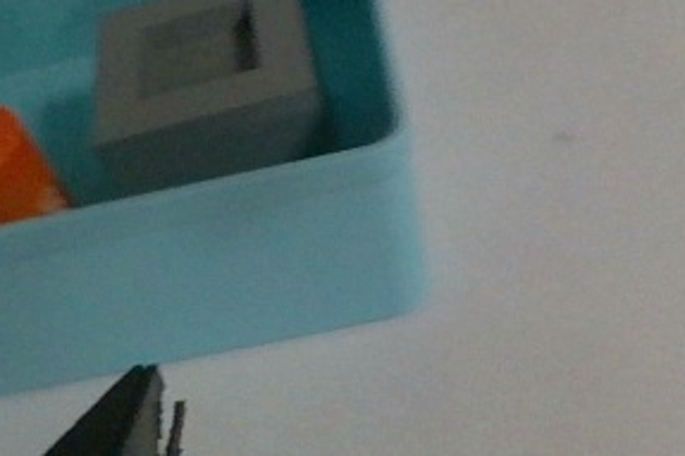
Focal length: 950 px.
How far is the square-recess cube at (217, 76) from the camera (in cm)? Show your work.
Physical size ~ 8.9 cm
Edge pixels: (95, 104), (312, 56)
Size in pixels = sqrt((312 - 95)**2 + (104 - 56)**2) = 222 px
Distance from the camera = focal length * physical size / size in pixels = 950 * 8.9 / 222 = 38.1 cm
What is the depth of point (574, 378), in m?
0.35
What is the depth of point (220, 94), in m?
0.37
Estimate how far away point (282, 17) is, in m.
0.40
